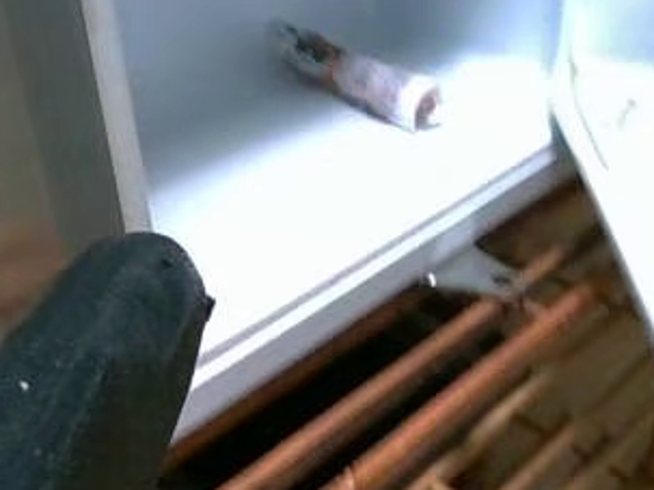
Estimate the distance from the camera to the bottom shelf seen at <324, 203>. Answer in centimeters. Answer in a sentence. The z-distance from the camera to the bottom shelf seen at <324, 203> is 43.1 cm.
Work out how far point <590, 134> is from the bottom shelf seen at <324, 203>. Answer in centimeters. Answer in a sentence. The distance of point <590, 134> from the bottom shelf seen at <324, 203> is about 14.4 cm.
Can you tell me whether point <454, 128> or point <415, 5> is closer to the camera? Answer in a sentence. Of the two, point <454, 128> and point <415, 5>, the one nearest the camera is point <454, 128>.
Find the distance between point <216, 158> and the camera. Answer in centimeters. Answer in a sentence. Point <216, 158> has a depth from the camera of 48.3 cm.
Depth reading at point <519, 109> (centimeters)? Answer in a sentence. Point <519, 109> appears at a camera distance of 49.7 cm.
So how far is point <454, 128> from point <216, 158> (centimeters)? Answer in a sentence. The real-world distance between point <454, 128> and point <216, 158> is approximately 13.4 cm.
Which is farther out, point <519, 18> or point <590, 134>? Answer in a sentence. As for point <519, 18> and point <590, 134>, the farther away is point <519, 18>.
please estimate depth for point <219, 169>
Answer in centimeters. Answer in a sentence. The depth at point <219, 169> is 47.2 cm.
